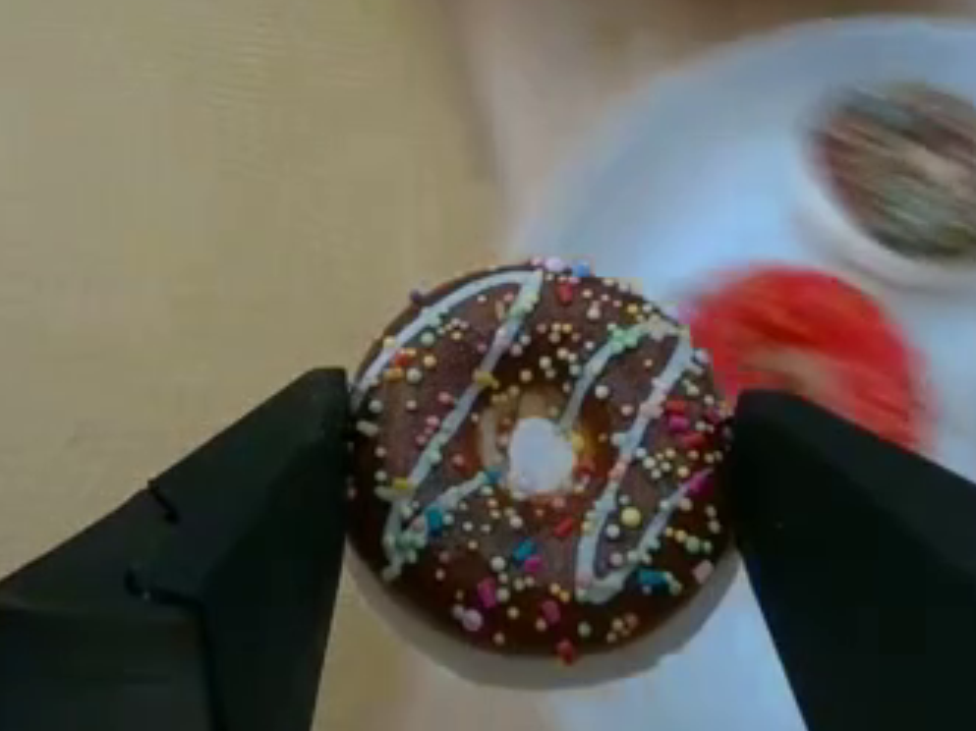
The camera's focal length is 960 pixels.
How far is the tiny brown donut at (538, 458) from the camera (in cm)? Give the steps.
Real size ≈ 4.4 cm
Edge pixels: (533, 652), (544, 260)
Apparent size = sqrt((544 - 533)^2 + (652 - 260)^2) = 392 px
Distance = focal length * real size / apparent size = 960 * 4.4 / 392 = 10.8 cm
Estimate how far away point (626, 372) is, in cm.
10.9
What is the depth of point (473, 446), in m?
0.103
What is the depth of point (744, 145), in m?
0.205
